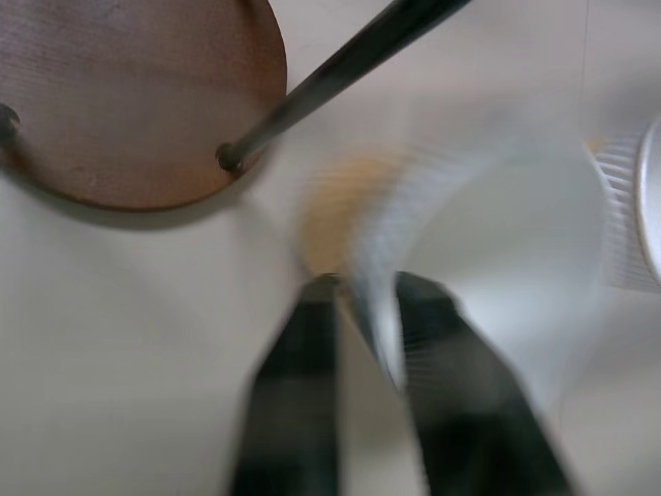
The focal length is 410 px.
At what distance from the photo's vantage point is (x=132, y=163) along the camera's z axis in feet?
0.449

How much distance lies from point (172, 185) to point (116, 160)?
0.064 ft

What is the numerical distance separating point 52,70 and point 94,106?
0.015 m

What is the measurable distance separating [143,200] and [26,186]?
0.111 feet

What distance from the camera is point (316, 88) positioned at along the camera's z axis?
9.3 centimetres

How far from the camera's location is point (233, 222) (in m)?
0.159

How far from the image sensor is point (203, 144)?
0.150 meters

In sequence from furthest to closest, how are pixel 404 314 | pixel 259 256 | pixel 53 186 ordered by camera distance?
pixel 259 256 > pixel 53 186 > pixel 404 314

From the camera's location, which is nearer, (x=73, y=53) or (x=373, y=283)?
(x=373, y=283)

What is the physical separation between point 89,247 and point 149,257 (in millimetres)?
19

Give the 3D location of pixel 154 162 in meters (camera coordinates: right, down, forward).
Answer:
(-0.059, -0.029, 0.140)

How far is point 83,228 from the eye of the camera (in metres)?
0.134

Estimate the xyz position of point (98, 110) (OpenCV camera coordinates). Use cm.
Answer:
(-7.4, -4.5, 13.2)

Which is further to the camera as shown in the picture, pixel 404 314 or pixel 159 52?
pixel 159 52

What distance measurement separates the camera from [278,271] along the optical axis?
167 millimetres

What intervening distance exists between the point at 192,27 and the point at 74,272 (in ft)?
0.317

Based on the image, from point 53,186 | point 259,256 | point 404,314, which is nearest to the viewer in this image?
point 404,314

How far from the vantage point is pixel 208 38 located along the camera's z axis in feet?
0.497

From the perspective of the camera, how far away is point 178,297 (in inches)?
5.82

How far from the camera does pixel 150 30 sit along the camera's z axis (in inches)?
5.57

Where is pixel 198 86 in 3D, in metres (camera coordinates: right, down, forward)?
(-0.047, -0.060, 0.150)

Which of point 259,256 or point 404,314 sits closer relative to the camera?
point 404,314
